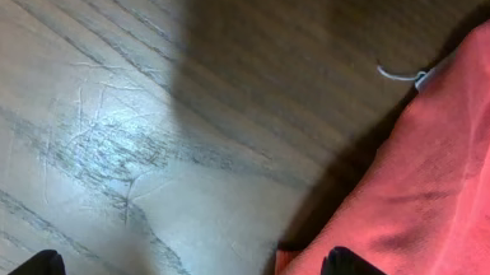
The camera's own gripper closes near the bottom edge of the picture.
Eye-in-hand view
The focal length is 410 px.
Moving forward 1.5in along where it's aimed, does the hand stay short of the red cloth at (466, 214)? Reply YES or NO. YES.
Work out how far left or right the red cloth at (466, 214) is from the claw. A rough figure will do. 4in right.
